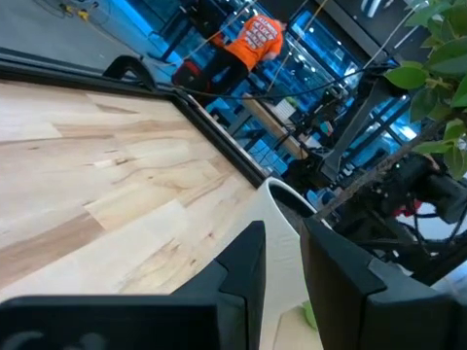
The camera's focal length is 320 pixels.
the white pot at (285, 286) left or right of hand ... right
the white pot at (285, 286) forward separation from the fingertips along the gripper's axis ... 14.8 centimetres
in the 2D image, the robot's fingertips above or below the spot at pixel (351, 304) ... above
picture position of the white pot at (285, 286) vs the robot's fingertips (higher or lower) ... lower
